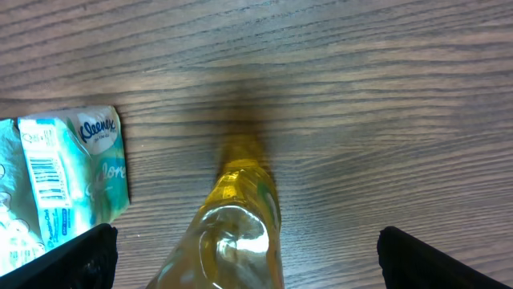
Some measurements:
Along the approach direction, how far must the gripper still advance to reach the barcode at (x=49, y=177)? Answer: 3.8 cm
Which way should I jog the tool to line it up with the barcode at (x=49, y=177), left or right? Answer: Left
